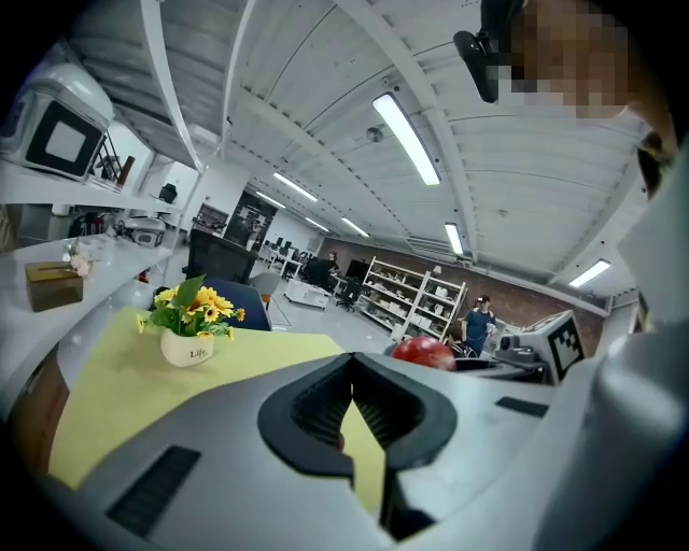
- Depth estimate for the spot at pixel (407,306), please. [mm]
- 4462 mm
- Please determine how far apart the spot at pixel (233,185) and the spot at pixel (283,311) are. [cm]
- 391.8 cm
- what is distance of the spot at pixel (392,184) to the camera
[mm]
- 2723 mm
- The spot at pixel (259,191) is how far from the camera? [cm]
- 421.6 cm
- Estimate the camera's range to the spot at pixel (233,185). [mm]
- 3728 mm
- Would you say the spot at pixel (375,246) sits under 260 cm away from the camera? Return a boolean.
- false
